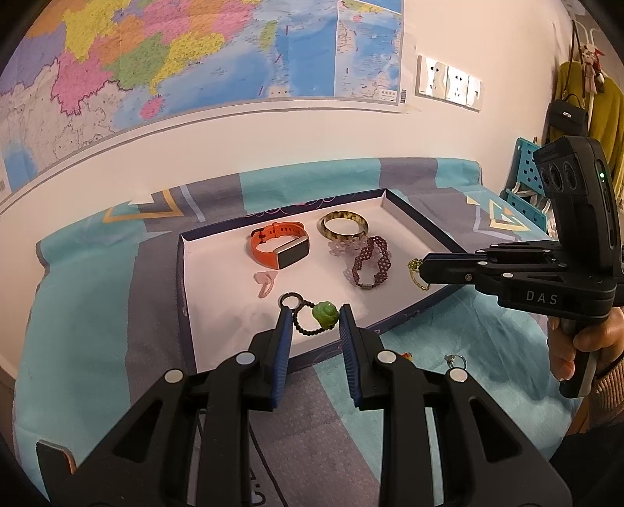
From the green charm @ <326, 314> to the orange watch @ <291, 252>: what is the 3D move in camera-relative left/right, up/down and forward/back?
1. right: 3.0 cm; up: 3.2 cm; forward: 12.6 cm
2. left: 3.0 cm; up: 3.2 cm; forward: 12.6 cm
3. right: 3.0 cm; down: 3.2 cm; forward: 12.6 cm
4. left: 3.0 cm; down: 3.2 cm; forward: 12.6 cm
2.
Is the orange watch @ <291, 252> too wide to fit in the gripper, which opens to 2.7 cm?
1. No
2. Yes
2.
